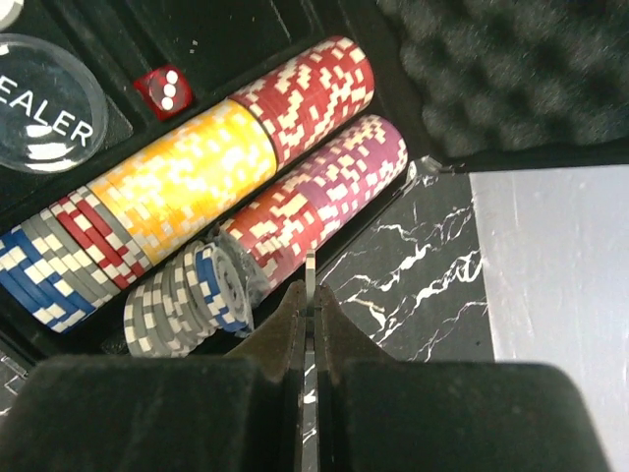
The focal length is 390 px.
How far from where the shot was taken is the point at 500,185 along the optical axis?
307 millimetres

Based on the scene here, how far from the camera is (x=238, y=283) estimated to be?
163 mm

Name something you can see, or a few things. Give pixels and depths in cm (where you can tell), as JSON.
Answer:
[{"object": "thin poker chip", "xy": [311, 267]}, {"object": "red die", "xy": [162, 88], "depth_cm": 15.6}, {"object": "clear dealer button", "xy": [44, 113]}]

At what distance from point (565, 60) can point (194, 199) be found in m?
0.16

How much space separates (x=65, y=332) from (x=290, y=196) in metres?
0.10

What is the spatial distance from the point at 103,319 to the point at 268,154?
9.9cm

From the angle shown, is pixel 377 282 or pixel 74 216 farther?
pixel 377 282

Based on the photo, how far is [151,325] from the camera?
150 mm

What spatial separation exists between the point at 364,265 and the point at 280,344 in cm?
18.5

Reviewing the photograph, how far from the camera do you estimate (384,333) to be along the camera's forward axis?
0.28 metres

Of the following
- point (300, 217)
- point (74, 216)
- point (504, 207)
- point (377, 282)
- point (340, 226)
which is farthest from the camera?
point (504, 207)

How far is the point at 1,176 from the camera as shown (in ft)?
0.47

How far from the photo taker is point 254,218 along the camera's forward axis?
0.17 meters

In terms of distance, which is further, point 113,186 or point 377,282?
point 377,282

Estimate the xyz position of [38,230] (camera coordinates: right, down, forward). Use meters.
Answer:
(-0.092, -0.003, 0.126)

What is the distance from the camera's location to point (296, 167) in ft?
0.63

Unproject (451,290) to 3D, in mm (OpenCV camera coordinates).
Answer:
(116, 43, 326)

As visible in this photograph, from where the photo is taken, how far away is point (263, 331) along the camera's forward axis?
0.09 m
